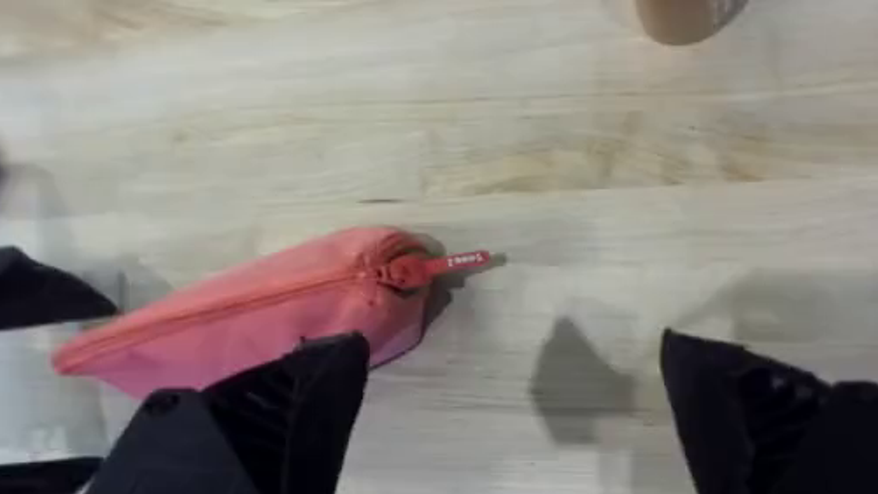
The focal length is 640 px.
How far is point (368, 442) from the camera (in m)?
0.414
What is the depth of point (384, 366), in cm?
41.5
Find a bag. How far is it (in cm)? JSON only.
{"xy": [337, 286], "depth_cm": 34.8}
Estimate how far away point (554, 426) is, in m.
0.382
